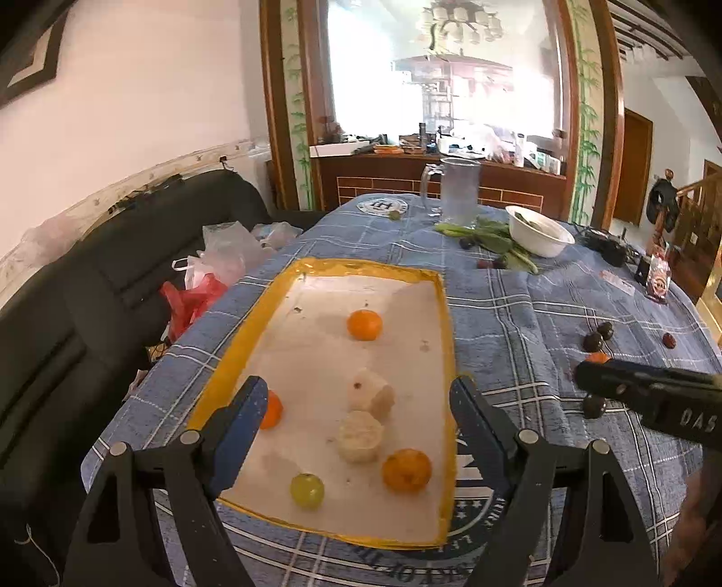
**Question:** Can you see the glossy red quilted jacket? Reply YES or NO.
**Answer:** NO.

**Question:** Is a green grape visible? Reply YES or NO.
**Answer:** YES.

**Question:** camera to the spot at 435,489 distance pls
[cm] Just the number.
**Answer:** 16.1

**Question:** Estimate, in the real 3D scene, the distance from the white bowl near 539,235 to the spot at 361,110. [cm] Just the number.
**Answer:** 128.4

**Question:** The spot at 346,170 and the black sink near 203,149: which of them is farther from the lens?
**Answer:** Not in view.

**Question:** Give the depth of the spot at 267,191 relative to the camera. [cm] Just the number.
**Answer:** 160.8

